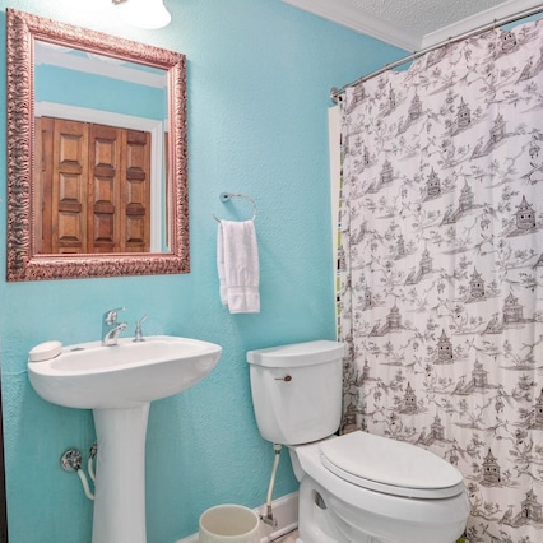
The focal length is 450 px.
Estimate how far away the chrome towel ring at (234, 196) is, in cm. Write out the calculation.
Edges: (220, 193), (256, 217)
Real size ≈ 18.3 cm
Apparent size = √((256 - 220)² + (217 - 193)²) = 43 px
Depth = focal length × real size / apparent size = 450 × 18.3 / 43 = 191.5 cm
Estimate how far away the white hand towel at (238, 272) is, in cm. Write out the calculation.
Edges: (238, 221), (238, 314)
Real size ≈ 36.9 cm
Apparent size = 314 - 221 = 93 px
Depth = focal length × real size / apparent size = 450 × 36.9 / 93 = 178.5 cm
